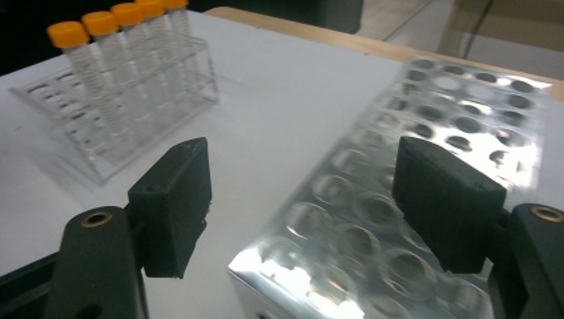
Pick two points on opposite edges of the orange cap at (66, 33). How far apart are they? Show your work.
Real span ~ 2.0 cm
Opposite edges: (63, 21), (71, 47)
Apparent span = sqrt((71 - 63)**2 + (47 - 21)**2) = 27 px
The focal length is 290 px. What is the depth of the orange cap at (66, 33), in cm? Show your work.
Distance = focal length * real span / apparent span = 290 * 2.0 / 27 = 21.5 cm
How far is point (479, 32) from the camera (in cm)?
123.5
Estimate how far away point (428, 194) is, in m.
0.083
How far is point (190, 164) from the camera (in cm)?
8.4
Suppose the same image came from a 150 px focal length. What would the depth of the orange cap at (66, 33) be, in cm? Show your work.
Distance = focal length * real span / apparent span = 150 * 2.0 / 27 = 11.1 cm
